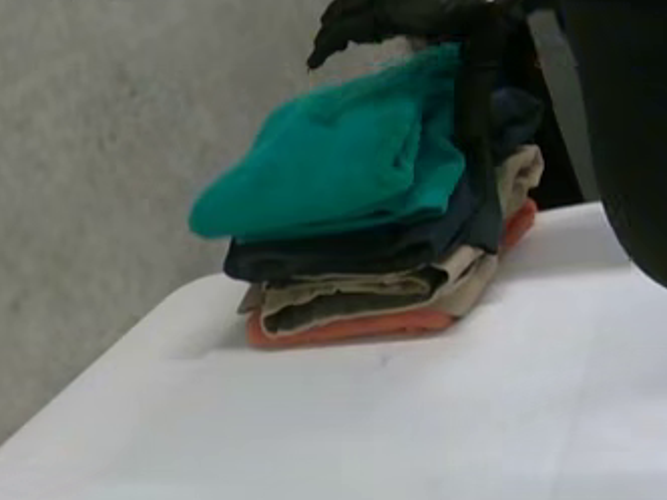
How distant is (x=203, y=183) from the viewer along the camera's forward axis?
3.536ft

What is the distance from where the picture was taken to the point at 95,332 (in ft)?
2.888

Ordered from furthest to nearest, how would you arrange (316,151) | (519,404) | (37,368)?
(37,368) → (316,151) → (519,404)

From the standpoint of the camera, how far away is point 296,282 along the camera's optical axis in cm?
67.4

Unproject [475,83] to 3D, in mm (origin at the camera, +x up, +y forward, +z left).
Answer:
(122, 577, -102)

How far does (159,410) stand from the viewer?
68.9cm

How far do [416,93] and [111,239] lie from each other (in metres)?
0.458

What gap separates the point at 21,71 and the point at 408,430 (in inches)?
23.17

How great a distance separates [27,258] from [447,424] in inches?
19.72

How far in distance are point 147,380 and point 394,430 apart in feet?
1.018

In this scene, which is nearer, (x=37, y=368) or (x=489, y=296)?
(x=489, y=296)

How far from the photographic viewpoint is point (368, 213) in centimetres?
59.6

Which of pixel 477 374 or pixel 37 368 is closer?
pixel 477 374

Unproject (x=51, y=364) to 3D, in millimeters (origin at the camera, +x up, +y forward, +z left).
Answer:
(-122, 823, 299)

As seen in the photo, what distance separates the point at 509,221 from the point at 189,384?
31.9cm

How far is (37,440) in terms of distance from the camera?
733mm

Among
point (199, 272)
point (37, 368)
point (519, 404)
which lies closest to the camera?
point (519, 404)

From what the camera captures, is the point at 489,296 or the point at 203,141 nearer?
the point at 489,296

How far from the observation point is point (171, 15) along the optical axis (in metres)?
1.067

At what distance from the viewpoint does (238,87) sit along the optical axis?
3.866 ft

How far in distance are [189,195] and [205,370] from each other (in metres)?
0.376

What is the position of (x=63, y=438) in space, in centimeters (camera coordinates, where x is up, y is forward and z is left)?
(-17.2, 71.5, 24.6)

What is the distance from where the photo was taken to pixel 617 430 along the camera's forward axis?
0.462 metres
